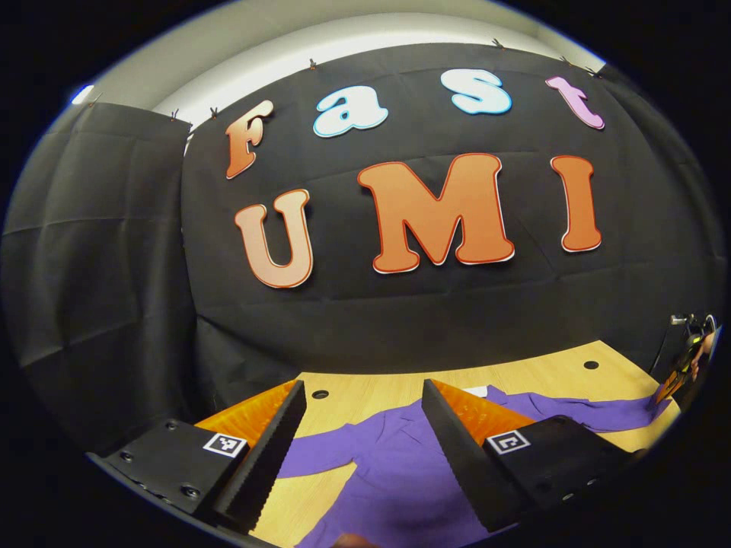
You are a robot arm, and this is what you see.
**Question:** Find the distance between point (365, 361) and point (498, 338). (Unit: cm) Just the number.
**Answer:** 45.4

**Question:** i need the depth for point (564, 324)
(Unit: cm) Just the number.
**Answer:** 59.6

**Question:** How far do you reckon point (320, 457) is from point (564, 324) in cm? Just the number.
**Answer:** 84.6

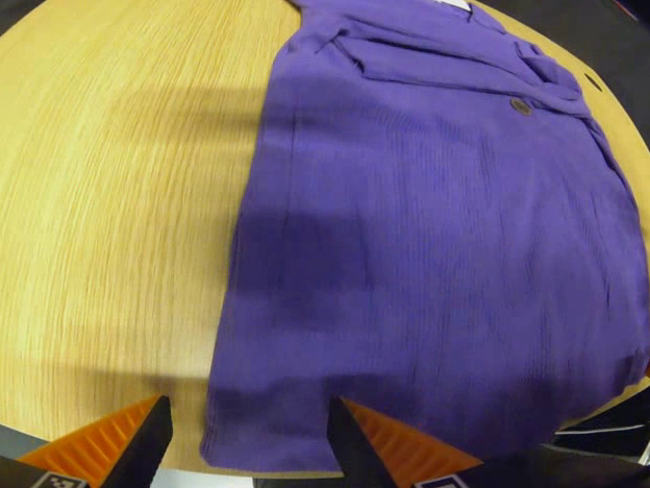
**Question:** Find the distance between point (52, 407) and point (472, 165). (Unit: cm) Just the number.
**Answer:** 29.7

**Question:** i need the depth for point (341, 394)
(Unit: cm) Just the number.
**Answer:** 14.3

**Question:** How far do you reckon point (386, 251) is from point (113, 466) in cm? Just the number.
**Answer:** 15.7

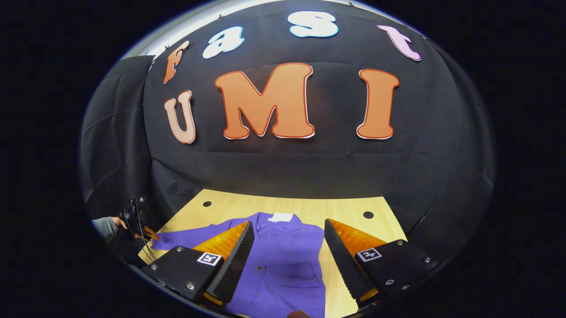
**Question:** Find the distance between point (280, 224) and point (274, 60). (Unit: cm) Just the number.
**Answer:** 71.5

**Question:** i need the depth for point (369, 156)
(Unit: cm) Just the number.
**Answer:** 50.6

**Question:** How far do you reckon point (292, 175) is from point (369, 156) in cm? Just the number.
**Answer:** 34.3

